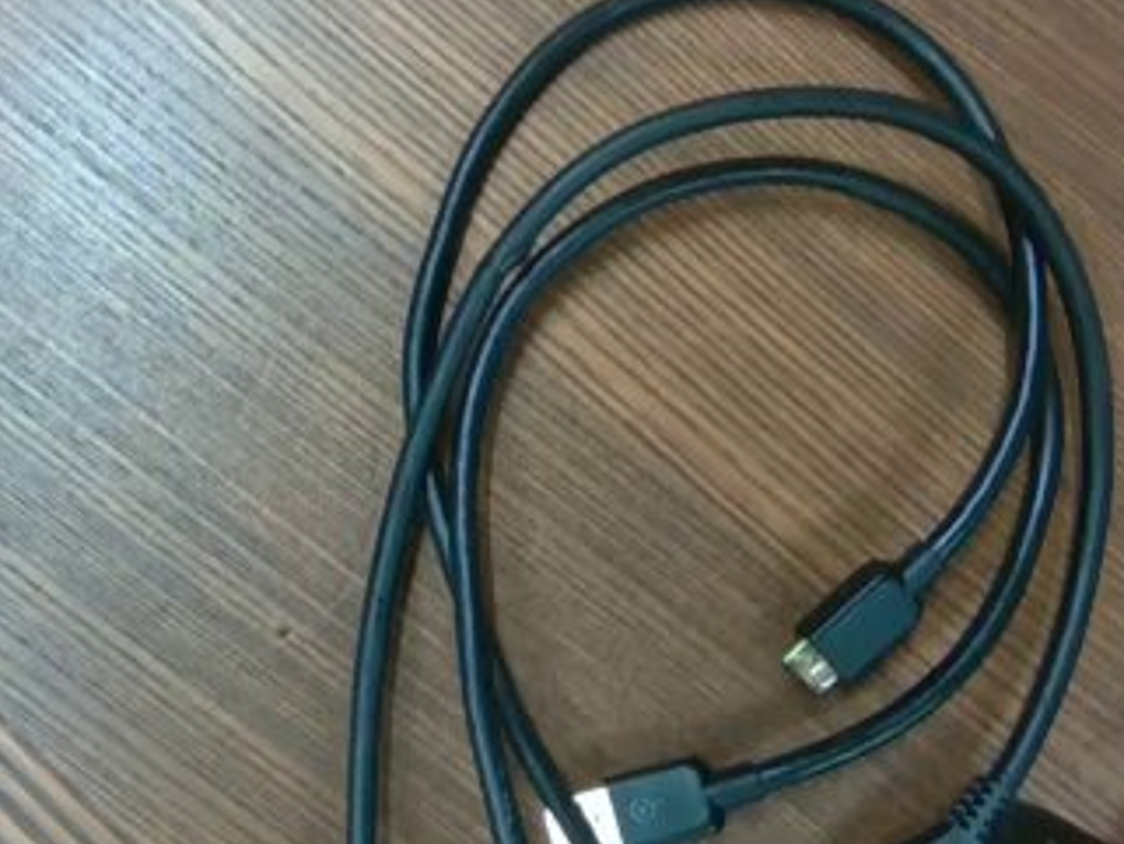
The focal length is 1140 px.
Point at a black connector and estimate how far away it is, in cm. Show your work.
Pixel: (852, 628)
Opposite edges: (798, 677), (906, 582)
Span in pixels = sqrt((906 - 798)^2 + (677 - 582)^2) = 144 px
Physical span ≈ 2.7 cm
Depth = focal length * physical span / span in pixels = 1140 * 2.7 / 144 = 21.4 cm
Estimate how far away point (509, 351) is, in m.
0.225
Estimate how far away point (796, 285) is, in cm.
22.9
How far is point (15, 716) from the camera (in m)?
0.216
